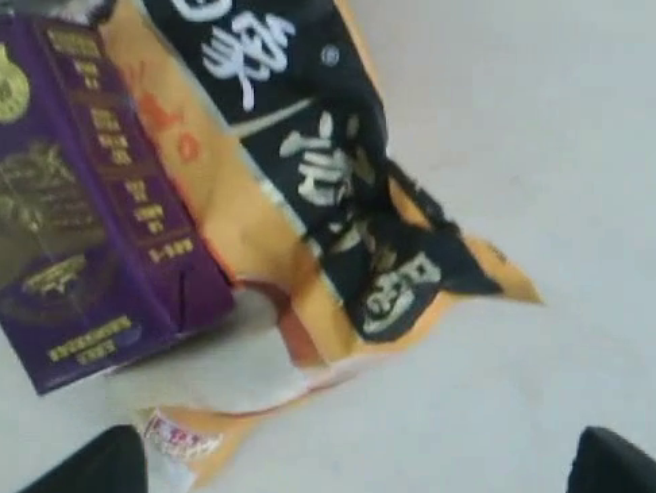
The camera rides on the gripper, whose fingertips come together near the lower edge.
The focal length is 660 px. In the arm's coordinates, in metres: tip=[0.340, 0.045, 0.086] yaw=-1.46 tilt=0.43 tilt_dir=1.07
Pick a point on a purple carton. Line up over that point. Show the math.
Purple carton: at (84, 250)
Where the gripper would land: (460, 367)
Gap right in the image ≈ -0.081 m
Gap up in the image ≈ 0.036 m
Image right, in the arm's axes = (cos(yaw), sin(yaw)) = (cos(-1.46), sin(-1.46)) = (0.111, -0.994)
Image up, in the arm's axes = (-sin(yaw), cos(yaw)) = (0.994, 0.111)
Move = gap right · image right + gap up · image up = -0.081 · (0.111, -0.994) + 0.036 · (0.994, 0.111) = (0.027, 0.085) m
Target = tip + move = (0.340, 0.045) + (0.027, 0.085) = (0.367, 0.130) m
Distance to move = √(0.027² + 0.085²) = 0.089 m
Lined up before the move (within 0.02 m)? 0.089 ≥ 0.02, so no
